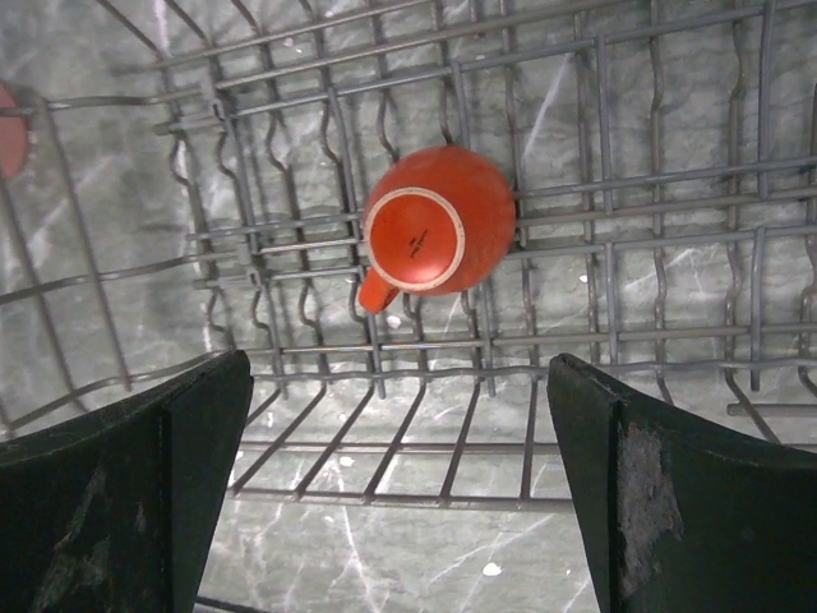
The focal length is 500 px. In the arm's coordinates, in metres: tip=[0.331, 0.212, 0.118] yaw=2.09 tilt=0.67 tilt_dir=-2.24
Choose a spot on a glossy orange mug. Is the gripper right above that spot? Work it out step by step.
Glossy orange mug: pixel (441, 211)
Where the gripper would land: (472, 282)
Gap right in the image: about -0.001 m
Gap up in the image: about 0.041 m
Image right, in the arm's axes = (cos(yaw), sin(yaw)) = (cos(2.09), sin(2.09)) = (-0.496, 0.868)
Image up, in the arm's axes = (-sin(yaw), cos(yaw)) = (-0.868, -0.496)
Move = gap right * image right + gap up * image up = -0.001 * (-0.496, 0.868) + 0.041 * (-0.868, -0.496) = (-0.035, -0.021) m
Target = tip + move = (0.331, 0.212) + (-0.035, -0.021) = (0.296, 0.191) m
Distance to move = sqrt((-0.035)^2 + (-0.021)^2) = 0.041 m
Lined up (within 0.02 m)? 0.041 >= 0.02, so no
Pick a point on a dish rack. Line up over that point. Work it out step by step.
Dish rack: pixel (605, 220)
Where the gripper would land: (472, 282)
Gap right in the image: about 0.059 m
Gap up in the image: about 0.033 m
Image right, in the arm's axes = (cos(yaw), sin(yaw)) = (cos(2.09), sin(2.09)) = (-0.496, 0.868)
Image up, in the arm's axes = (-sin(yaw), cos(yaw)) = (-0.868, -0.496)
Move = gap right * image right + gap up * image up = 0.059 * (-0.496, 0.868) + 0.033 * (-0.868, -0.496) = (-0.058, 0.035) m
Target = tip + move = (0.331, 0.212) + (-0.058, 0.035) = (0.273, 0.247) m
Distance to move = sqrt((-0.058)^2 + 0.035^2) = 0.068 m
Lined up already (within 0.02 m)? 0.068 >= 0.02, so no
